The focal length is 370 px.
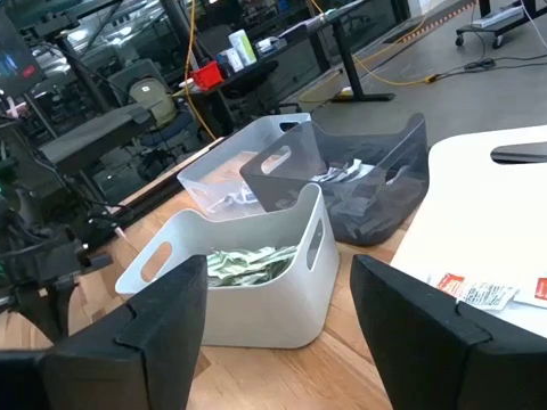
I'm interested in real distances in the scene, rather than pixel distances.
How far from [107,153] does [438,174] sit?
3.199 ft

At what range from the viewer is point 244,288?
0.279 meters

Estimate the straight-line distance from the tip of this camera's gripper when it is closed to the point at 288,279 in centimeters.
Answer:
18.2

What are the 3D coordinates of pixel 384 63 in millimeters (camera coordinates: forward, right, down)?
(4212, 1246, -1600)

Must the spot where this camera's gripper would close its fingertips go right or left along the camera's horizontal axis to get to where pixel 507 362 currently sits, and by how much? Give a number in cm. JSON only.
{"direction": "right", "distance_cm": 2.9}

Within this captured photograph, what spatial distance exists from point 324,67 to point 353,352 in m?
5.316

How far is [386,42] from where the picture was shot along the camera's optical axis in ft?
15.570

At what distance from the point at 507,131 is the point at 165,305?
321 millimetres

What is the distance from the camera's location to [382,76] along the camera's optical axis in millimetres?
3865

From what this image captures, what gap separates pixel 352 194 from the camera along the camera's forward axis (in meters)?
0.362

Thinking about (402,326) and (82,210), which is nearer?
(402,326)

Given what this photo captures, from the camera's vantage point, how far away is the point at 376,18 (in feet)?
16.421

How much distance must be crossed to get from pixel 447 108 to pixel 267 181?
2.637 m

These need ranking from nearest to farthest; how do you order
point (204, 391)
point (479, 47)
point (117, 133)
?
1. point (204, 391)
2. point (117, 133)
3. point (479, 47)

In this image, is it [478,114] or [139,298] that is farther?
[478,114]

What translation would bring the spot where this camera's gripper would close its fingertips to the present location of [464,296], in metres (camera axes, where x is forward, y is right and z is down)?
(0.168, 0.137, 0.049)

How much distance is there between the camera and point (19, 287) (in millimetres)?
410

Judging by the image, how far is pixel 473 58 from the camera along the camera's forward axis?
3.236 m

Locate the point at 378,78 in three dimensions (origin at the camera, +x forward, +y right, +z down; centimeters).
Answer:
(387.0, 108.6, -131.6)

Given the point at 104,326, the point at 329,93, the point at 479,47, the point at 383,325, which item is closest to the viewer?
the point at 104,326

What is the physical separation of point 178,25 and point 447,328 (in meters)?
4.046

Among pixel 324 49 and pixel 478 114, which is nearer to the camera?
pixel 478 114

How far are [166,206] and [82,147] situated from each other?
47.1 centimetres

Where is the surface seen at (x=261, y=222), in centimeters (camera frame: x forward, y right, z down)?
(41.5, -1.4, 2.0)

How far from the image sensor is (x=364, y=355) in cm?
28.1

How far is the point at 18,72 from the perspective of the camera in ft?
3.288

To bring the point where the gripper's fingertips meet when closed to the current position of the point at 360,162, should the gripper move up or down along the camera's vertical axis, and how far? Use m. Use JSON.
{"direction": "up", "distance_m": 0.074}
